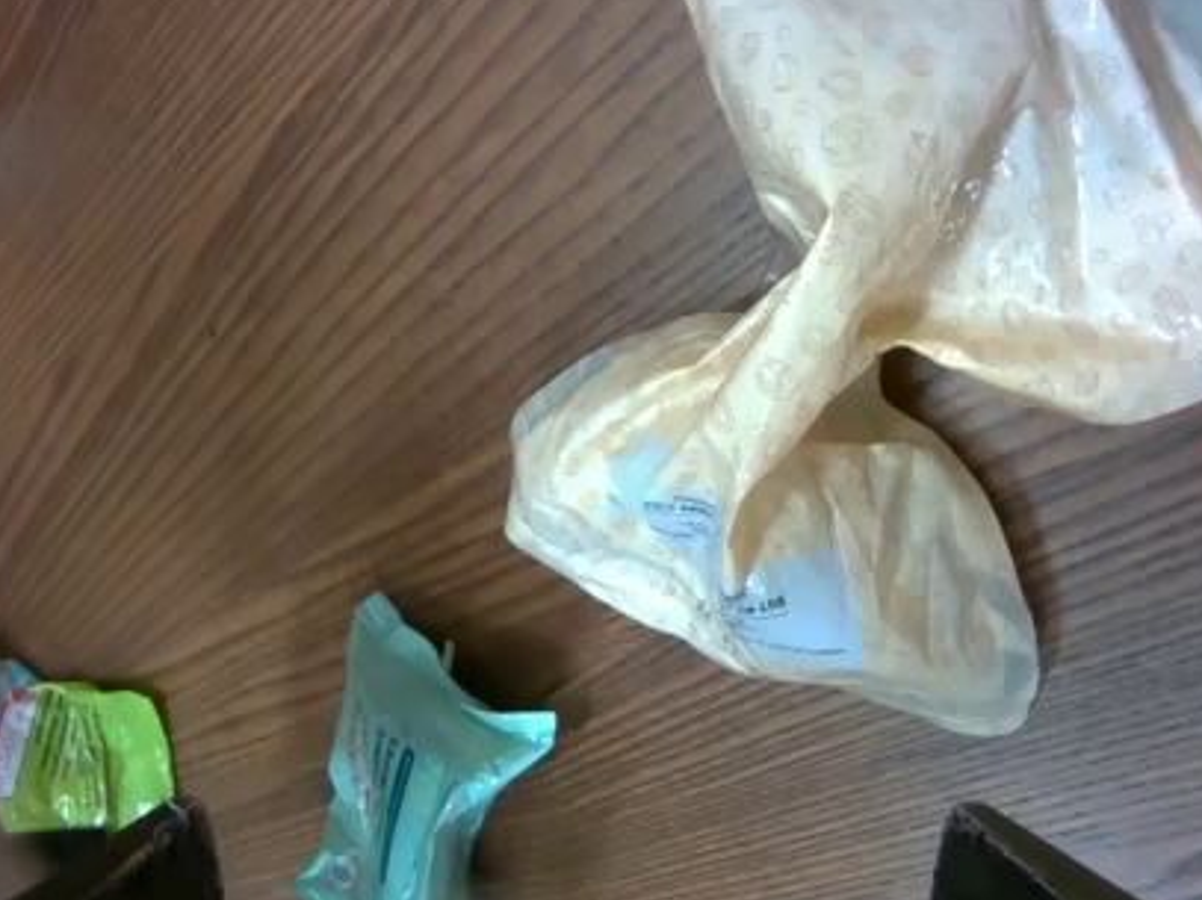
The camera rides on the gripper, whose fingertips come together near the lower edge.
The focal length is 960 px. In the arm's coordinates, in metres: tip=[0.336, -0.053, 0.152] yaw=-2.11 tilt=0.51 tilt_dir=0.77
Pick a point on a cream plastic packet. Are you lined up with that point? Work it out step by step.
Cream plastic packet: at (1094, 190)
Going straight down, the gripper lands at: (845, 539)
Error right in the picture ≈ 0.034 m
Error up in the picture ≈ 0.066 m
Picture right, in the arm's axes = (cos(yaw), sin(yaw)) = (cos(-2.11), sin(-2.11)) = (-0.513, -0.858)
Picture up, in the arm's axes = (-sin(yaw), cos(yaw)) = (0.858, -0.513)
Move = error right * picture right + error up * picture up = 0.034 * (-0.513, -0.858) + 0.066 * (0.858, -0.513) = (0.039, -0.063) m
Target = tip + move = (0.336, -0.053) + (0.039, -0.063) = (0.375, -0.116) m
Distance to move = sqrt(0.039^2 + (-0.063)^2) = 0.074 m
Lined up (within 0.02 m)? 0.074 >= 0.02, so no
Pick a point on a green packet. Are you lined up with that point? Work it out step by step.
Green packet: at (78, 759)
Going straight down, the gripper lands at: (845, 539)
Error right in the picture ≈ -0.332 m
Error up in the picture ≈ -0.170 m
Picture right, in the arm's axes = (cos(yaw), sin(yaw)) = (cos(-2.11), sin(-2.11)) = (-0.513, -0.858)
Picture up, in the arm's axes = (-sin(yaw), cos(yaw)) = (0.858, -0.513)
Move = error right * picture right + error up * picture up = -0.332 * (-0.513, -0.858) + (-0.170) * (0.858, -0.513) = (0.024, 0.372) m
Target = tip + move = (0.336, -0.053) + (0.024, 0.372) = (0.360, 0.319) m
Distance to move = sqrt(0.024^2 + 0.372^2) = 0.373 m
Lined up (within 0.02 m)? 0.373 >= 0.02, so no
